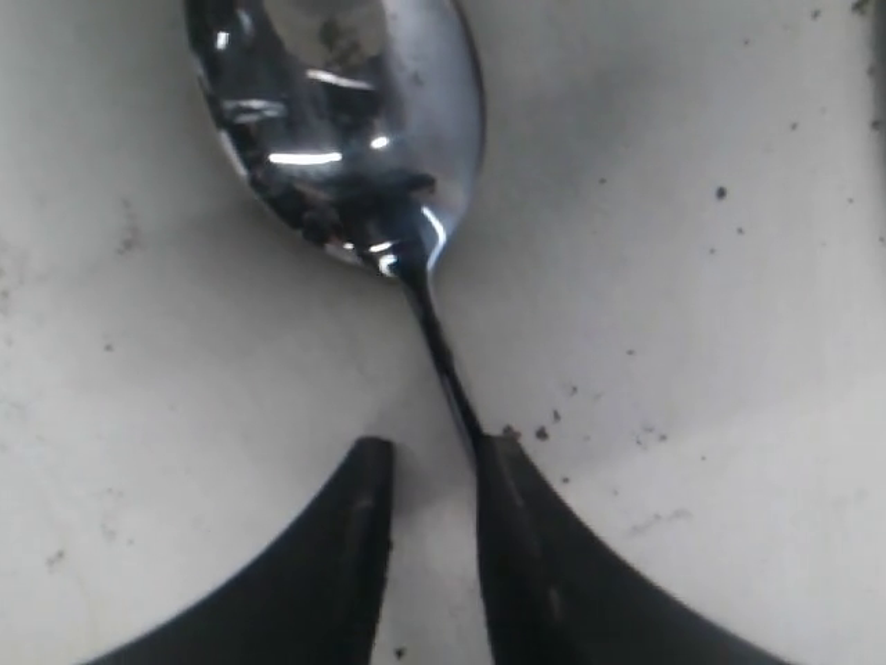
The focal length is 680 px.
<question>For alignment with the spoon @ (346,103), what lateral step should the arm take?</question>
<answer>0.5 in to the left</answer>
